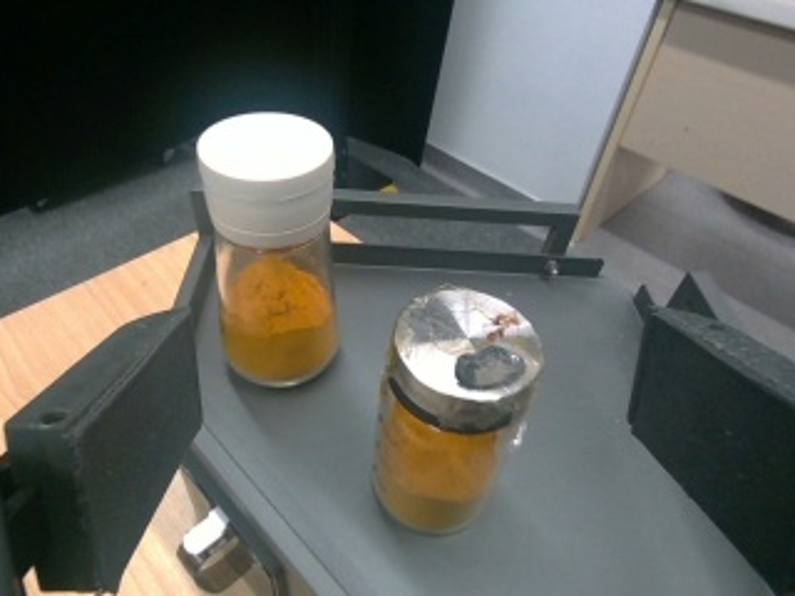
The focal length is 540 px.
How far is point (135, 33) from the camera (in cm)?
125.2
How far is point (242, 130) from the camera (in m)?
0.231
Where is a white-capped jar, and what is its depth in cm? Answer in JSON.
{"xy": [269, 249], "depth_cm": 23.6}
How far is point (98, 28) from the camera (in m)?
1.189
